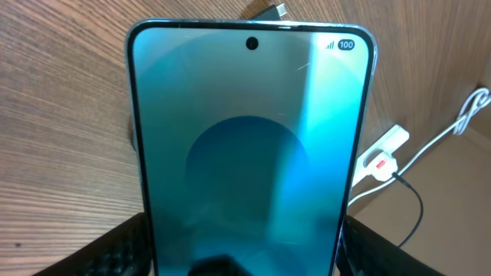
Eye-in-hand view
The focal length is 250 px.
Question: i need the depth for the phone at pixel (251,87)
Answer: 0.070 m

Question: Shift needed to aim at the phone, excluding any forward motion?
Answer: 0.002 m to the right / 0.054 m up

